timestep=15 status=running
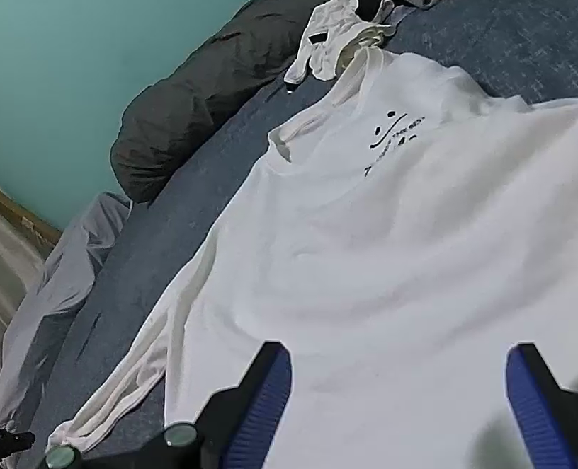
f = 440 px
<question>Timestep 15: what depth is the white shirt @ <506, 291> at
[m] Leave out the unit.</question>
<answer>0.167</answer>
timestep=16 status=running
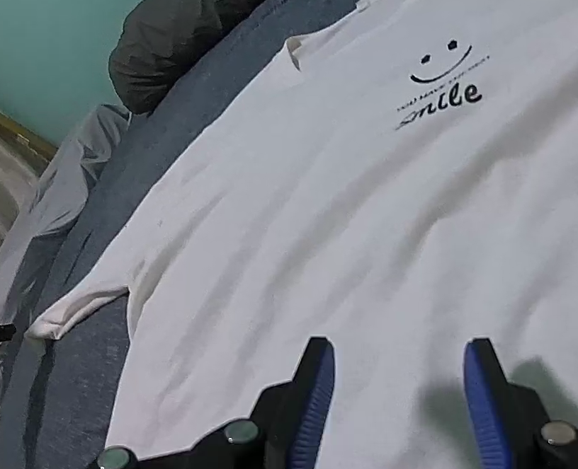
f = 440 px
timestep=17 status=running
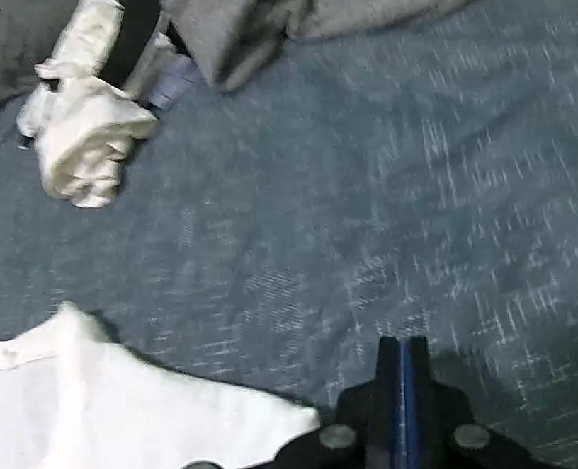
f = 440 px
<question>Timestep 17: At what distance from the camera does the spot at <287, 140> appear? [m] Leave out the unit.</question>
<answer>0.227</answer>
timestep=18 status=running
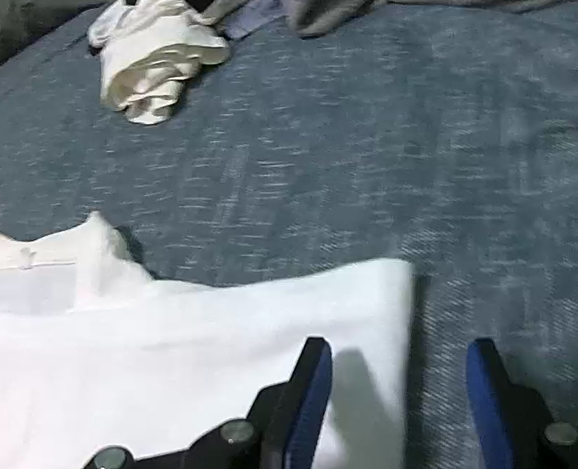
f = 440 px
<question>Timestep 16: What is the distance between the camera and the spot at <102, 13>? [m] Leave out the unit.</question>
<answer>1.249</answer>
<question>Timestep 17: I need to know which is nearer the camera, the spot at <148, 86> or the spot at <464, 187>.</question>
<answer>spot at <464, 187></answer>
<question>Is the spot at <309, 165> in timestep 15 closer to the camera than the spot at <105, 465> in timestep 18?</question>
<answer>nope</answer>
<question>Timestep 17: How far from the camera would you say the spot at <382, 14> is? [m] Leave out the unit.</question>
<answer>0.251</answer>
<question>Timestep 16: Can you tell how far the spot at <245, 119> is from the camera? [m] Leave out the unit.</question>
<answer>0.440</answer>
